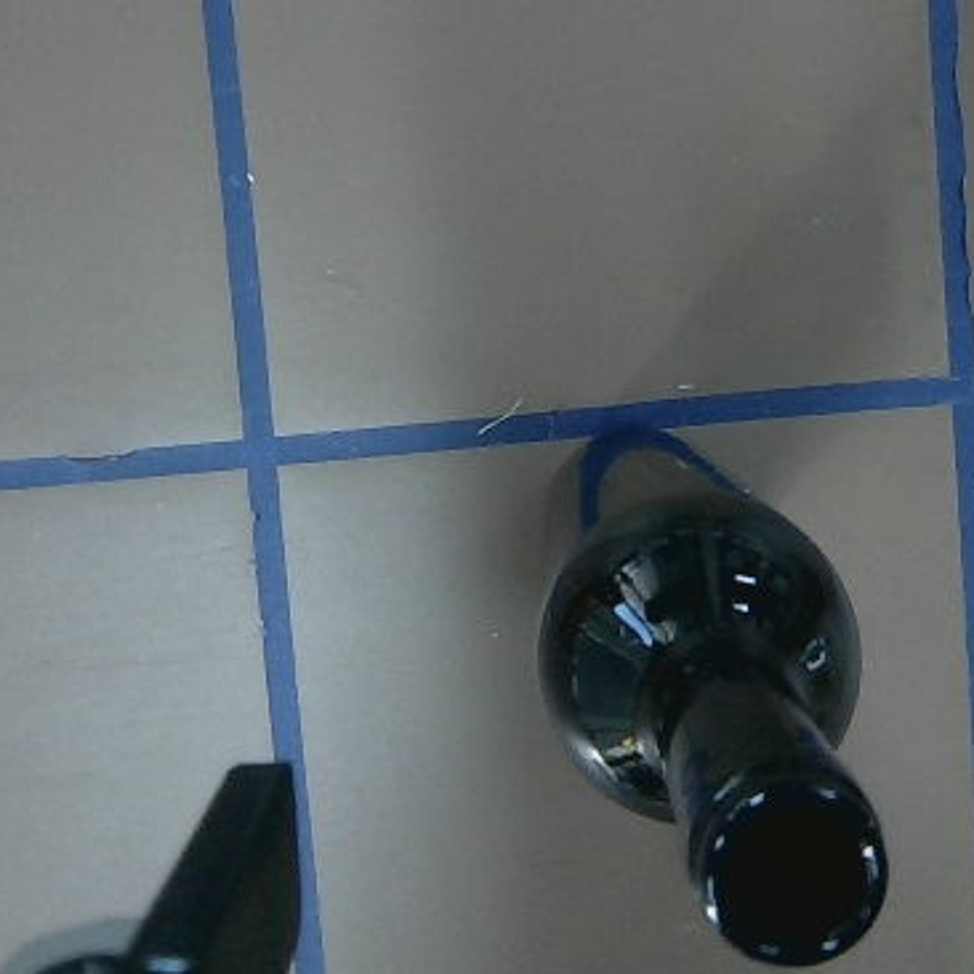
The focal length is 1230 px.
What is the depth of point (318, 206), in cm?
41.4
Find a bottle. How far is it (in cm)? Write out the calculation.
Pixel: (701, 626)
Edges: (552, 719), (858, 678)
Apparent span = sqrt((858 - 552)^2 + (719 - 678)^2) = 309 px
True span ≈ 6.8 cm
Distance from the camera = focal length * true span / apparent span = 1230 * 6.8 / 309 = 27.1 cm
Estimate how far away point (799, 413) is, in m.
0.422
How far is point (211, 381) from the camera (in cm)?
41.6
